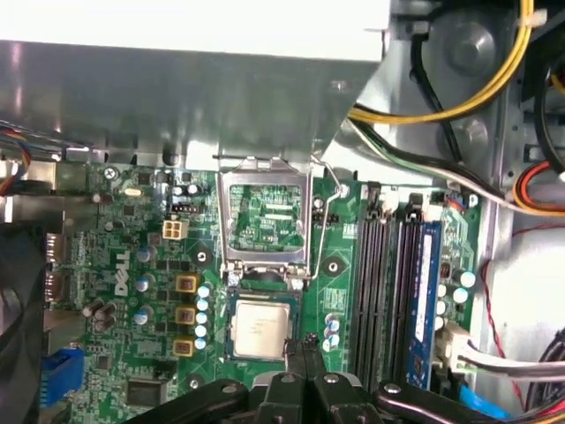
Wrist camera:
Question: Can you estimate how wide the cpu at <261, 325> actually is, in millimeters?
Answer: 33mm

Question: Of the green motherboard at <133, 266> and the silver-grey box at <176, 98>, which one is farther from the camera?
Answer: the green motherboard

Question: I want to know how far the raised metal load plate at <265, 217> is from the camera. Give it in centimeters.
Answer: 19.9cm

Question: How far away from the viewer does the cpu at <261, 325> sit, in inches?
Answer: 7.7in

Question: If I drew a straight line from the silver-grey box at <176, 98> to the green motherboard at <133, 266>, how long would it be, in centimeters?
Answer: 14.2cm

